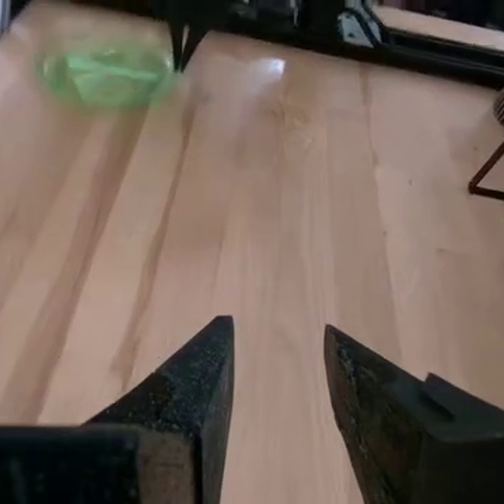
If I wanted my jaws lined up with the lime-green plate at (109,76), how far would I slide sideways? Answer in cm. left by 14.0 centimetres
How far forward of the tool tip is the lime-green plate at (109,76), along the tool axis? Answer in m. about 0.421 metres
